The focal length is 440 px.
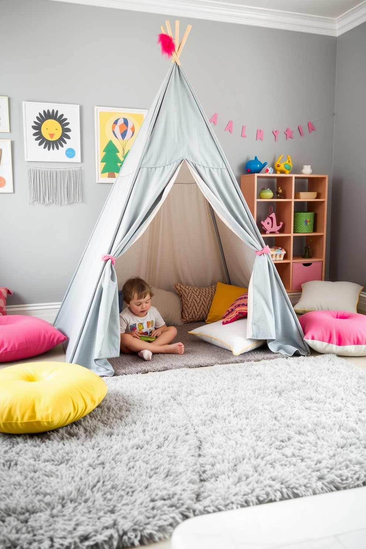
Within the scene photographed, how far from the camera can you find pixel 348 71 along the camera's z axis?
4.20 meters

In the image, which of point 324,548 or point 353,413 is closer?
point 324,548

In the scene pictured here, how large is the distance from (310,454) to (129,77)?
3.29 meters

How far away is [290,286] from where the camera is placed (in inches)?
167

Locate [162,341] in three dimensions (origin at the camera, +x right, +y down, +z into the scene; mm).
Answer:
(-137, 455, 3010)

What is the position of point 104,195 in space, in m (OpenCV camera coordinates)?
(-0.68, -0.69, 3.85)

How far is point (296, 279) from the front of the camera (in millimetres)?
4250

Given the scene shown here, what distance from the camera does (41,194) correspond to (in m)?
3.68

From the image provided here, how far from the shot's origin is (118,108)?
12.4ft

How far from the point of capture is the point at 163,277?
374 cm

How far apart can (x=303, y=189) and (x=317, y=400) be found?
2717mm

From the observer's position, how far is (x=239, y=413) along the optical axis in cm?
209

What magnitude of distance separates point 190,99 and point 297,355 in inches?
71.0

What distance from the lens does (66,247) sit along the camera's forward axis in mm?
3824

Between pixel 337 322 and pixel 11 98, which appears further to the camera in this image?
pixel 11 98

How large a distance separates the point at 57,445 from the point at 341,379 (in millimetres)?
1570

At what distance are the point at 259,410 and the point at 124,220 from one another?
52.8 inches

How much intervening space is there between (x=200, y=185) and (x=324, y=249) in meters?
1.93

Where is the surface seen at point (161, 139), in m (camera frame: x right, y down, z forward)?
(-0.14, -0.84, 2.76)

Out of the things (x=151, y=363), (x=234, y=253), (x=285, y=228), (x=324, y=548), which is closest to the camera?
(x=324, y=548)

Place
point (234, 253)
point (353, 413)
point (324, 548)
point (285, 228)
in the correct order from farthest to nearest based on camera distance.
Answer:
point (285, 228) → point (234, 253) → point (353, 413) → point (324, 548)

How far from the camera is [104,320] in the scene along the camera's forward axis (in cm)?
257
